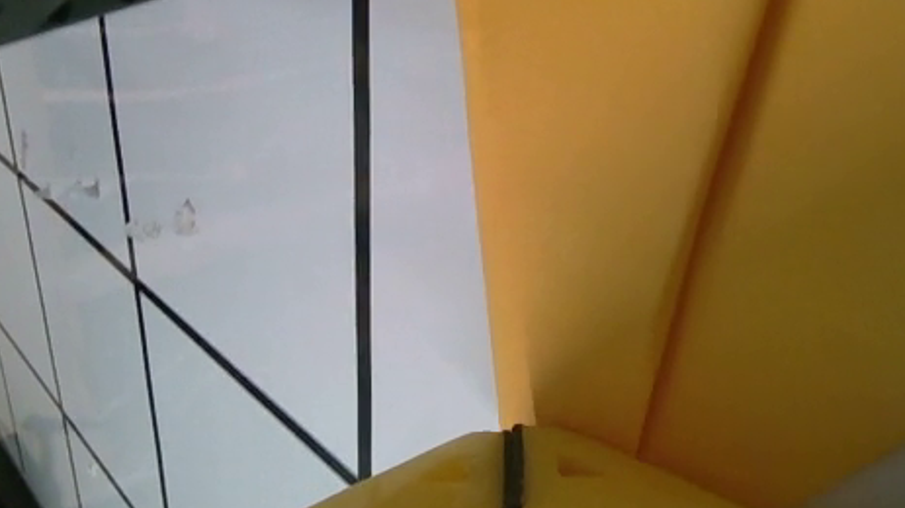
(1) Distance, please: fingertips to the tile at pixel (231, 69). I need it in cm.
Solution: Roughly 8.6 cm
